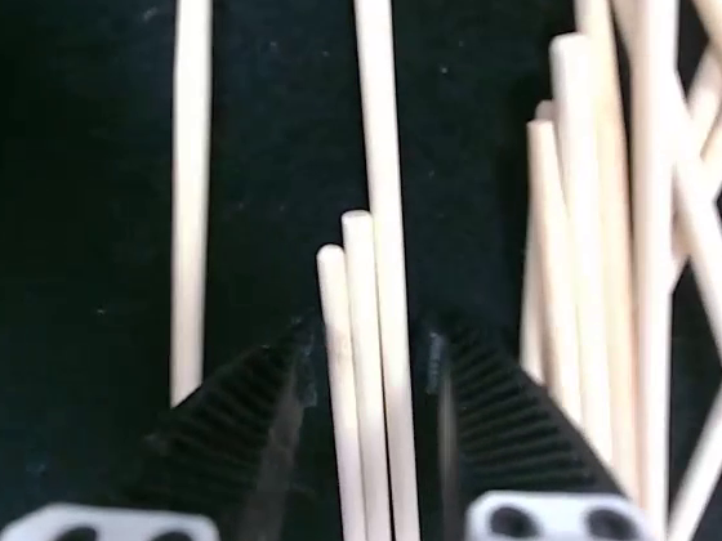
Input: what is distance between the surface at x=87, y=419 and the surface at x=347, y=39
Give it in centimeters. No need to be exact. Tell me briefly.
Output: The 3D distance between the surface at x=87, y=419 and the surface at x=347, y=39 comes to 10 centimeters.
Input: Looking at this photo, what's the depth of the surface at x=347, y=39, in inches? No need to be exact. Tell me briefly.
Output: Looking through the camera, the surface at x=347, y=39 is about 4 inches away.
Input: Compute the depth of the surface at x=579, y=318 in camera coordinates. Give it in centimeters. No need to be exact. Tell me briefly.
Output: In this image, the depth of the surface at x=579, y=318 is roughly 12 centimeters.
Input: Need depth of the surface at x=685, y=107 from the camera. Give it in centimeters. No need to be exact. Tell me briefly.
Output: The depth of the surface at x=685, y=107 is 10 centimeters.
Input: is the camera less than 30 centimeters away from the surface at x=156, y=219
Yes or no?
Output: yes
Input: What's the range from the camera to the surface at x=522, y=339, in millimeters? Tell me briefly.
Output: Along the camera's viewing axis, the surface at x=522, y=339 is 125 millimeters out.
